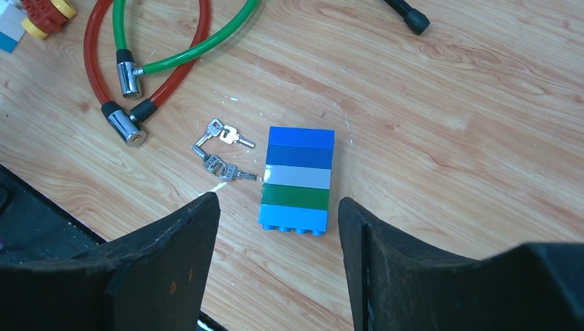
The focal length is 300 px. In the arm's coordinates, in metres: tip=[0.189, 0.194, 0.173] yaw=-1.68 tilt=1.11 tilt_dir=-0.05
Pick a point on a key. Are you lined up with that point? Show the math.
Key: at (230, 136)
Spot straight below the gripper: (303, 215)
Offset right in the image ≈ -0.083 m
Offset up in the image ≈ 0.089 m
Image right, in the arm's axes = (cos(yaw), sin(yaw)) = (cos(-1.68), sin(-1.68)) = (-0.109, -0.994)
Image up, in the arm's axes = (-sin(yaw), cos(yaw)) = (0.994, -0.109)
Move = offset right × image right + offset up × image up = -0.083 × (-0.109, -0.994) + 0.089 × (0.994, -0.109) = (0.098, 0.073) m
Target = tip + move = (0.189, 0.194) + (0.098, 0.073) = (0.287, 0.267) m
Distance to move = √(0.098² + 0.073²) = 0.122 m
Lined up (within 0.02 m)? 0.122 ≥ 0.02, so no
